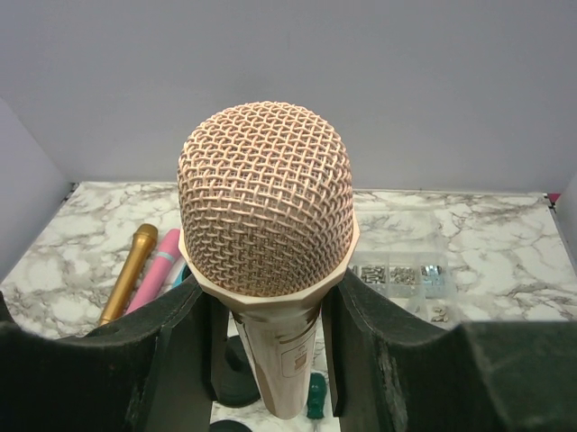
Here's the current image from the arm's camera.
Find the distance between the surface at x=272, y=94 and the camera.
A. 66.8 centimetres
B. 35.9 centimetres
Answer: A
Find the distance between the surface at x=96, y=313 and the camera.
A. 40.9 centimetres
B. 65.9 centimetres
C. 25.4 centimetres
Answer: B
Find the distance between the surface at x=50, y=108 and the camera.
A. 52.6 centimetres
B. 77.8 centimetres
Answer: B
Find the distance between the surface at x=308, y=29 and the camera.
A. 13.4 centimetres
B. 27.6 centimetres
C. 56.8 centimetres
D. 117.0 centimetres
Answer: C
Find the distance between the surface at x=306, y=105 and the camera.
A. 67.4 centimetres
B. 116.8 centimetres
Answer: A
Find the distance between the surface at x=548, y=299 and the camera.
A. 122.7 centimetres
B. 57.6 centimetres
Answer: B
